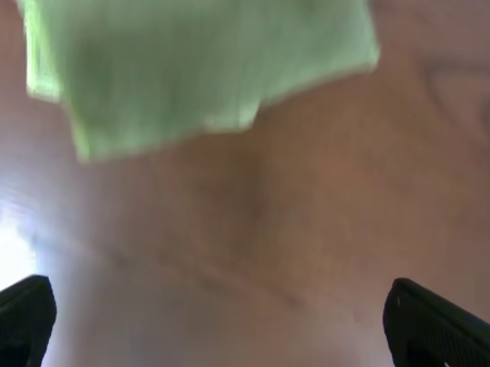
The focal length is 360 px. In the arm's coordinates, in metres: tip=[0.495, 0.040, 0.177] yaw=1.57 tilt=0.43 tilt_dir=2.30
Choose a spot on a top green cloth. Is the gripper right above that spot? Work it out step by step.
Top green cloth: at (192, 45)
Spot straight below the gripper: (132, 170)
Gap right in the image ≈ 0.017 m
Gap up in the image ≈ 0.076 m
Image right, in the arm's axes = (cos(yaw), sin(yaw)) = (cos(1.57), sin(1.57)) = (0.001, 1.000)
Image up, in the arm's axes = (-sin(yaw), cos(yaw)) = (-1.000, 0.001)
Move = gap right × image right + gap up × image up = 0.017 × (0.001, 1.000) + 0.076 × (-1.000, 0.001) = (-0.076, 0.017) m
Target = tip + move = (0.495, 0.040) + (-0.076, 0.017) = (0.419, 0.057) m
Distance to move = √((-0.076)² + 0.017²) = 0.078 m
Lined up (within 0.02 m)? 0.078 ≥ 0.02, so no
